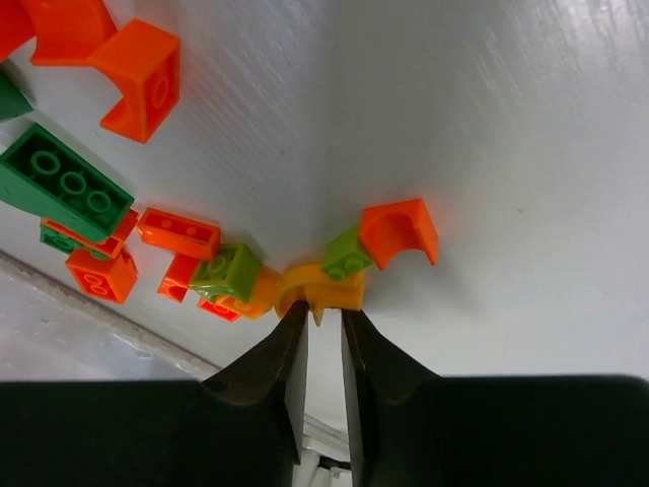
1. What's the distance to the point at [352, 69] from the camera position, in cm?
Approximately 7.4 cm.
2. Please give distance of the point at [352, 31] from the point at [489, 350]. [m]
Approximately 0.127 m.
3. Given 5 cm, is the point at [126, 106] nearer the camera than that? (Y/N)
N.
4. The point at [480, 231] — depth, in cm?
Approximately 10.2 cm.
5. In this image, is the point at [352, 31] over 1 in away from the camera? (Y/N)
Y.
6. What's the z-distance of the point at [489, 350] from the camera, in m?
Approximately 0.153 m.
